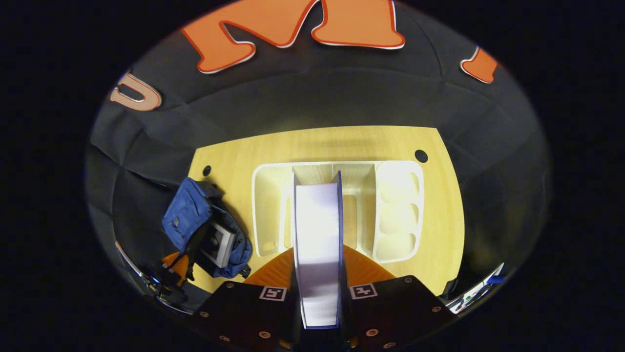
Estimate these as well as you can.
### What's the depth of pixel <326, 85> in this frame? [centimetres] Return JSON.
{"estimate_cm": 27.8}

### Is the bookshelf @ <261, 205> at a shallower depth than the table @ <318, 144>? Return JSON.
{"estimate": true}

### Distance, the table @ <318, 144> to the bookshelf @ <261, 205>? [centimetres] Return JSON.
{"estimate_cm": 30.8}

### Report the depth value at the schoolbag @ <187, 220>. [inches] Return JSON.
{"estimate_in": 16.0}

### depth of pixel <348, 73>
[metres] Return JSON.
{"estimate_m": 0.231}

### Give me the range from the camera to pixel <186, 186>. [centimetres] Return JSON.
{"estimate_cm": 42.4}

